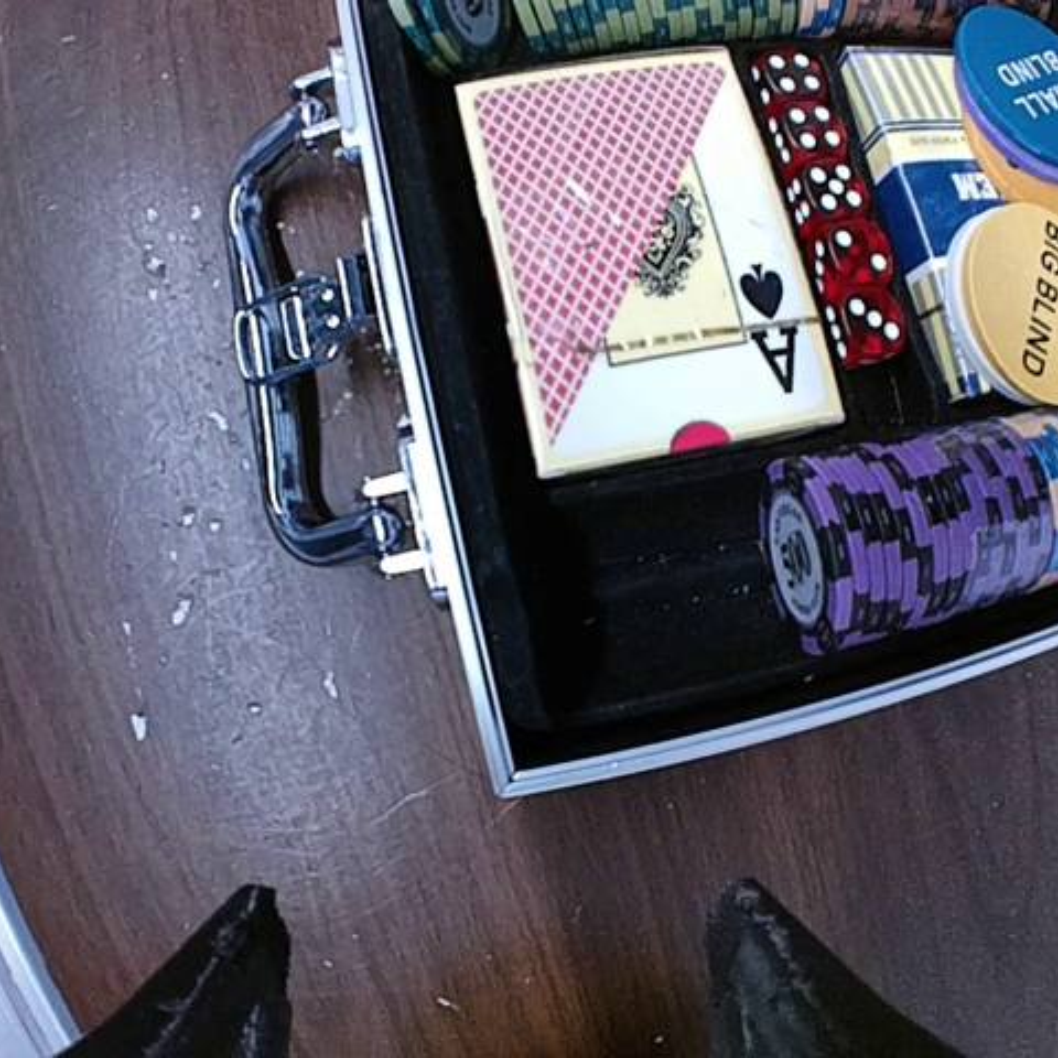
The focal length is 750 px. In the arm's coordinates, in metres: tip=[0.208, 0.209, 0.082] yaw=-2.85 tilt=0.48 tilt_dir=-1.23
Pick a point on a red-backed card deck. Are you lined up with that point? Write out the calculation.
Red-backed card deck: at (664, 329)
Going straight down, the gripper lands at: (506, 781)
Gap right in the picture ≈ 0.034 m
Gap up in the picture ≈ 0.095 m
Picture right, in the arm's axes = (cos(yaw), sin(yaw)) = (cos(-2.85), sin(-2.85)) = (-0.958, -0.287)
Picture up, in the arm's axes = (-sin(yaw), cos(yaw)) = (0.287, -0.958)
Move = gap right × picture right + gap up × picture up = 0.034 × (-0.958, -0.287) + 0.095 × (0.287, -0.958) = (-0.005, -0.101) m
Goal = tip + move = (0.208, 0.209) + (-0.005, -0.101) = (0.203, 0.108) m
Length of the move = √((-0.005)² + (-0.101)²) = 0.101 m
Lined up (within 0.02 m)? 0.101 ≥ 0.02, so no
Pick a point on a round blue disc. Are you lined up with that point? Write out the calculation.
Round blue disc: at (1021, 71)
Going straight down, the gripper lands at: (506, 781)
Gap right in the picture ≈ 0.133 m
Gap up in the picture ≈ 0.165 m
Picture right, in the arm's axes = (cos(yaw), sin(yaw)) = (cos(-2.85), sin(-2.85)) = (-0.958, -0.287)
Picture up, in the arm's axes = (-sin(yaw), cos(yaw)) = (0.287, -0.958)
Move = gap right × picture right + gap up × picture up = 0.133 × (-0.958, -0.287) + 0.165 × (0.287, -0.958) = (-0.080, -0.196) m
Goal = tip + move = (0.208, 0.209) + (-0.080, -0.196) = (0.128, 0.013) m
Length of the move = √((-0.080)² + (-0.196)²) = 0.212 m
Lined up (within 0.02 m)? 0.212 ≥ 0.02, so no
